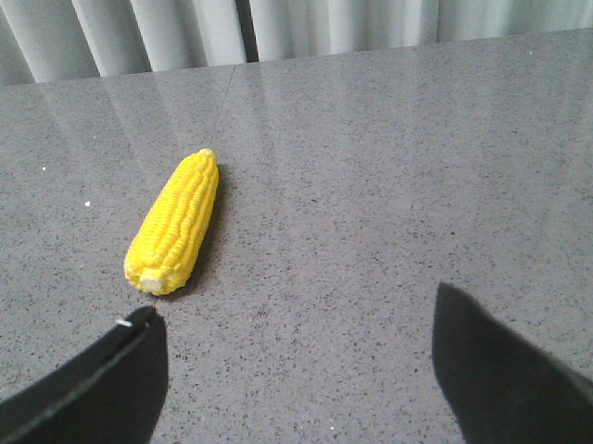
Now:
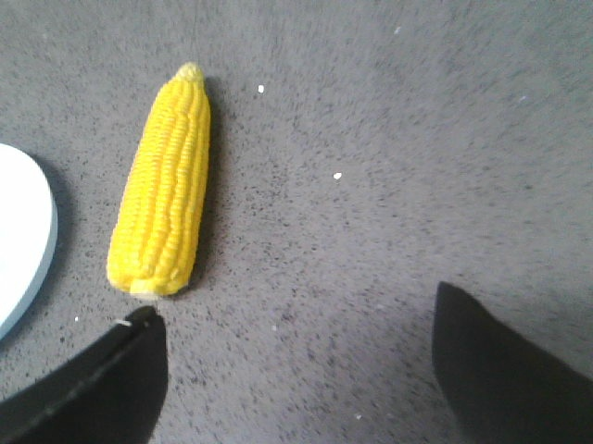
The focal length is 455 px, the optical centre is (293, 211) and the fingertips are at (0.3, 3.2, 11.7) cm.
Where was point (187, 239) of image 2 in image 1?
[191, 246]
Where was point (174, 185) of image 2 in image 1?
[186, 209]
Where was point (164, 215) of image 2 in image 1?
[176, 226]
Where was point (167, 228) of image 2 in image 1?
[177, 233]
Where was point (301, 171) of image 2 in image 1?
[283, 221]
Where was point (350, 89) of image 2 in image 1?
[325, 173]
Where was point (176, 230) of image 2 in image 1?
[184, 237]
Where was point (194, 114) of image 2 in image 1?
[207, 173]
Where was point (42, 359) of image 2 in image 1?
[48, 342]
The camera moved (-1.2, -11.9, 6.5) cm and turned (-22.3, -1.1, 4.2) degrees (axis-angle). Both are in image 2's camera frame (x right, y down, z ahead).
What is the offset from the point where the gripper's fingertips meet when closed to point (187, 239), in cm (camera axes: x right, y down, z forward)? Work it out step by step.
Same point in image 1: (191, 246)
Lens distortion: small
Without the rotation = (191, 246) rotated by (22.3, 1.1, -4.2) degrees = (192, 72)
Shift in y = 72 - 239 = -167 px
Pixels from centre = 72 - 211 = -139 px
Depth = (focal length × move down - pixels from centre × move ahead) / shift = (455 × (-11.9) - (-139) × 6.5) / (-167) = (-5414.5 - (-903.5)) / (-167) = -4511 / (-167) = 27.0 cm
Right of the camera = (x - centre x) × depth / focal length = (187 - 293) × 27.0 / 455 = -6.3 cm
Down from the camera = (y - centre y) × depth / focal length = (239 - 211) × 27.0 / 455 = 1.7 cm
Offset = (right, down, depth) - fingertips = (-6.3, 1.7, 27.0) - (0.3, 3.2, 11.7) = (-6.6, -1.5, 15.3) cm
Would the fingertips close on that exact spot? no
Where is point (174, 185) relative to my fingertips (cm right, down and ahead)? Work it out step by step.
Same point in image 1: (186, 209)
Lens distortion: small
Without the rotation = (186, 209) rotated by (22.3, 1.1, -4.2) degrees = (181, 31)
Shift in y = 31 - 185 = -154 px
Pixels from centre = 31 - 211 = -180 px
Depth = (focal length × move down - pixels from centre × move ahead) / shift = (455 × (-11.9) - (-180) × 6.5) / (-154) = (-5414.5 - (-1170)) / (-154) = -4244.5 / (-154) = 27.6 cm
Right of the camera = (x - centre x) × depth / focal length = (174 - 293) × 27.6 / 455 = -7.2 cm
Down from the camera = (y - centre y) × depth / focal length = (185 - 211) × 27.6 / 455 = -1.6 cm
Offset = (right, down, depth) - fingertips = (-7.2, -1.6, 27.6) - (0.3, 3.2, 11.7) = (-7.5, -4.8, 15.9) cm
Would the fingertips close on that exact spot? no
